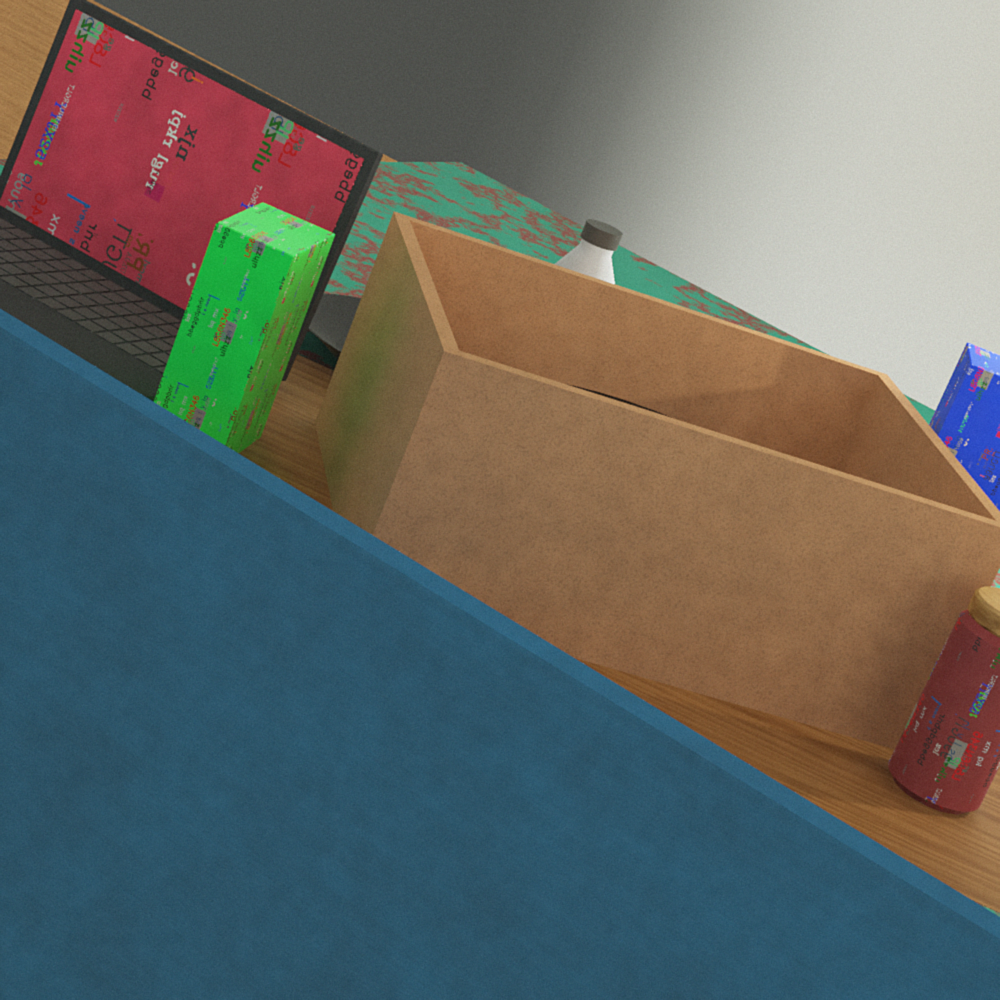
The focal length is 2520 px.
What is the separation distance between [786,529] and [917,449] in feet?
0.721

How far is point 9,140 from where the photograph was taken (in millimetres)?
5749

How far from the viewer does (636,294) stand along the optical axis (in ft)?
6.051

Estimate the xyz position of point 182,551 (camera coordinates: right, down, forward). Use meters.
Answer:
(-0.154, 0.025, 1.223)

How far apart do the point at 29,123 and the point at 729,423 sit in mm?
598

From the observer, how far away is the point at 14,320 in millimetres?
1280

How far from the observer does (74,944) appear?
1.286 meters

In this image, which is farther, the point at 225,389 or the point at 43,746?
the point at 225,389

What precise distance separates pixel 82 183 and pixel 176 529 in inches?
31.27

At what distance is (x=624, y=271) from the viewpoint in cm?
266.5

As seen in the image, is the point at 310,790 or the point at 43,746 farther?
the point at 43,746

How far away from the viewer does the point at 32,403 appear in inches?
49.58

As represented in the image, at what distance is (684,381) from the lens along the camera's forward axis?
1.874m

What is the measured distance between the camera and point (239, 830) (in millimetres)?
1225

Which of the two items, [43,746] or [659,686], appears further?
[659,686]

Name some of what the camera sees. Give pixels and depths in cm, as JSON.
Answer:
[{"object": "laptop", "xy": [150, 189], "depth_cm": 192.9}]

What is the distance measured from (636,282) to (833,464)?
2.483 ft

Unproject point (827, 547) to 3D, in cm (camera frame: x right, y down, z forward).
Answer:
(21.1, 3.1, 161.9)
